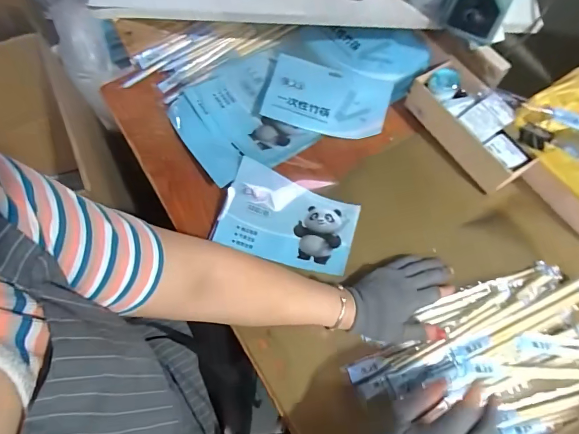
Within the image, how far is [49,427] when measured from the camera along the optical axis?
22.1 cm

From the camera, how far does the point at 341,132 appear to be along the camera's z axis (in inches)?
24.45

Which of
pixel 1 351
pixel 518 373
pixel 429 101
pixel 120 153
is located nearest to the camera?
pixel 1 351

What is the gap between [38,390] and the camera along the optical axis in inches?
8.34

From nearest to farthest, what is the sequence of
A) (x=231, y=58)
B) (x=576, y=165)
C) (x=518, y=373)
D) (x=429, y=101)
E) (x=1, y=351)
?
(x=1, y=351) → (x=518, y=373) → (x=576, y=165) → (x=429, y=101) → (x=231, y=58)

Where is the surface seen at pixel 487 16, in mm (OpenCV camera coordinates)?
(267, -272, 520)

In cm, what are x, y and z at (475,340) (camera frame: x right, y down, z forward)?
(23.5, 15.5, 48.4)

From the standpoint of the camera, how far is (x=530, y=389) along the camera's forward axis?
0.481 metres

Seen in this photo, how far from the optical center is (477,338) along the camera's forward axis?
1.590 feet

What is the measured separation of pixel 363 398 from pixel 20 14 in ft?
4.088

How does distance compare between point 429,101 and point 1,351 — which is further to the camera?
point 429,101

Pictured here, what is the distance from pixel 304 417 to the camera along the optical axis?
0.471 meters

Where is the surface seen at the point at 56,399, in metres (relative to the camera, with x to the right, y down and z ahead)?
(-0.136, 0.106, 0.224)

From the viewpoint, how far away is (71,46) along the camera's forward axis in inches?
39.28

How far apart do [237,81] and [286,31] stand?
13.7 centimetres

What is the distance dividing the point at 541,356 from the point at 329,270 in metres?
0.287

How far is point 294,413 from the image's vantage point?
473mm

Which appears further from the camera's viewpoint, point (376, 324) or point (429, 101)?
point (429, 101)

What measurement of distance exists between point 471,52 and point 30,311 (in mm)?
637

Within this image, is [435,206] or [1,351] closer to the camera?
[1,351]

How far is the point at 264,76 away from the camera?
2.191ft

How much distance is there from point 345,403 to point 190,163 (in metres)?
0.415

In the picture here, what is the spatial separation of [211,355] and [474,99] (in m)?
0.550
